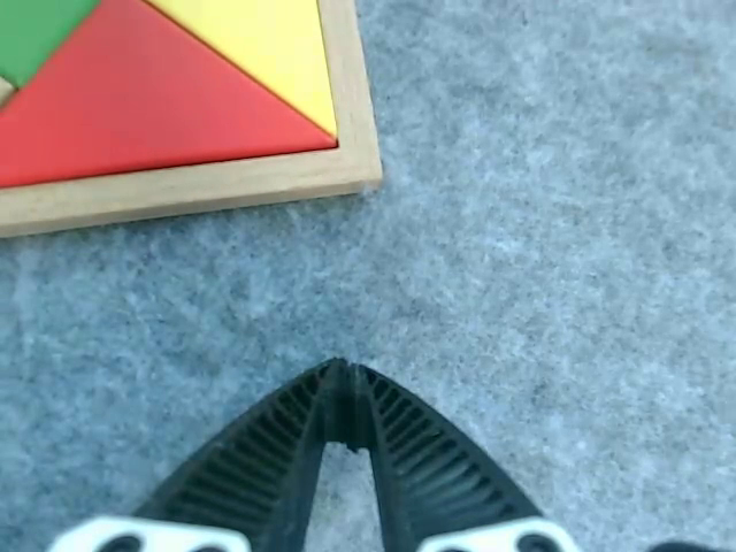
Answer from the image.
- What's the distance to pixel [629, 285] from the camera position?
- Estimated at 143 mm.
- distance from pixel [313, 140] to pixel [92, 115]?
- Roughly 52 mm in a straight line.
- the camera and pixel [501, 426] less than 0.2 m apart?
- Yep
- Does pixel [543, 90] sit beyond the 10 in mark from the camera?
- Nope
